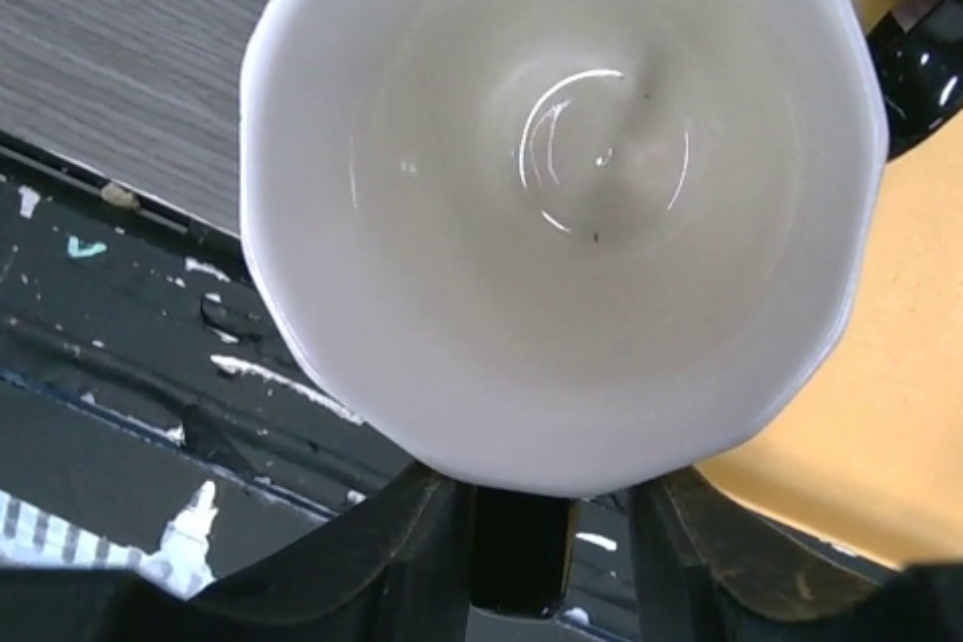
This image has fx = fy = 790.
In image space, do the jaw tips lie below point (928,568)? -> No.
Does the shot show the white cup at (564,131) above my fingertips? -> Yes.
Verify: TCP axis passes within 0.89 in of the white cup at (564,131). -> No.
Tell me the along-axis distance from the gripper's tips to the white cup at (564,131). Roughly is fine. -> It's 3 cm.
